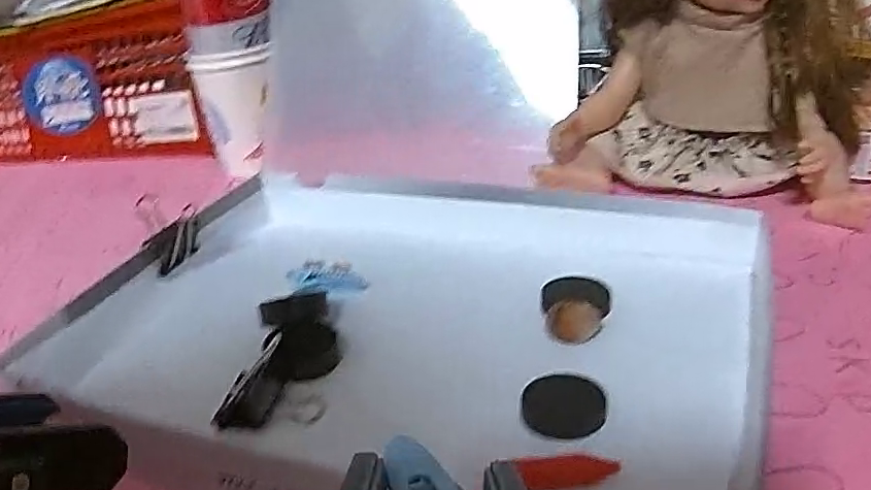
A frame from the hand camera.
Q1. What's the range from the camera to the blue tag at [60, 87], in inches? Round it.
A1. The depth is 26 inches.

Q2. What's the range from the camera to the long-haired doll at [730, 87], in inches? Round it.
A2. The depth is 18 inches.

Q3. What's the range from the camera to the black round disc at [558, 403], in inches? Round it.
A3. The depth is 11 inches.

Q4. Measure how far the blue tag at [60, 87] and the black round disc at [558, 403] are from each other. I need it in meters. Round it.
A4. Straight line: 0.59 meters.

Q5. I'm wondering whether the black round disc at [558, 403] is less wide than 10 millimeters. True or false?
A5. false

